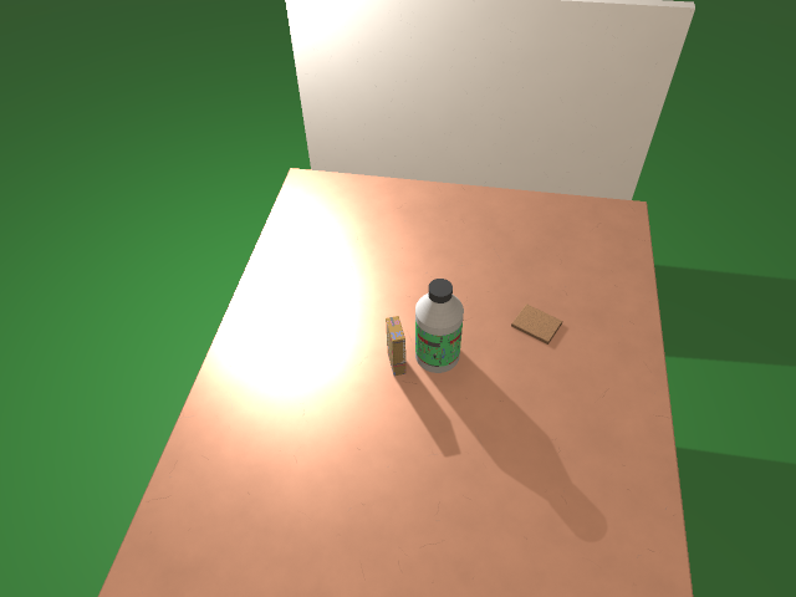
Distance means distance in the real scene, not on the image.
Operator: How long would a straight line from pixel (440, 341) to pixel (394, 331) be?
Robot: 6.0 cm
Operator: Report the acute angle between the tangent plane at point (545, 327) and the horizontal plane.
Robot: 0 degrees
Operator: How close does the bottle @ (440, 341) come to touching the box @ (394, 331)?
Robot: 1.9 cm
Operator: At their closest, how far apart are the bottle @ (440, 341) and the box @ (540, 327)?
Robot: 8.7 cm
